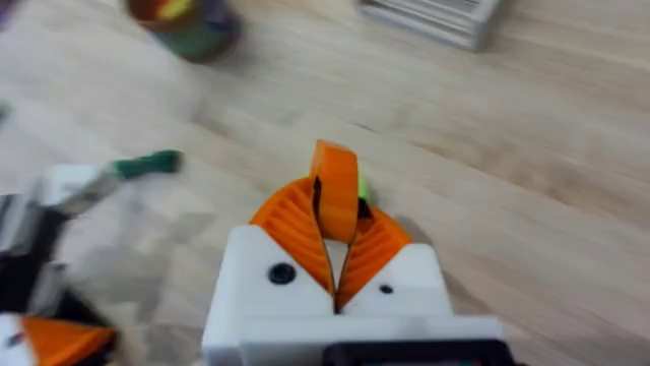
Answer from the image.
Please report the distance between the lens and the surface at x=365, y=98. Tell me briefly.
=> About 48.8cm from the camera.
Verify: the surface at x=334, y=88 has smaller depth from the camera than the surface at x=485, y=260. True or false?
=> False
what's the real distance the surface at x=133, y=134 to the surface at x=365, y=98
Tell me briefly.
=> 36.0cm
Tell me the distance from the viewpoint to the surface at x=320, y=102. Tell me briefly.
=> The surface at x=320, y=102 sits about 50.4cm away.
